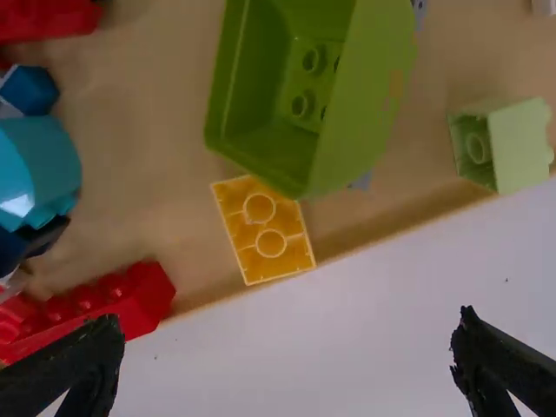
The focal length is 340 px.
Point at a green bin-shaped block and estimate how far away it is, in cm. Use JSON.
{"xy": [365, 104], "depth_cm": 9.6}
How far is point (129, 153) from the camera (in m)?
0.155
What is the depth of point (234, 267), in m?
0.173
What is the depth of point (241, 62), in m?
0.131
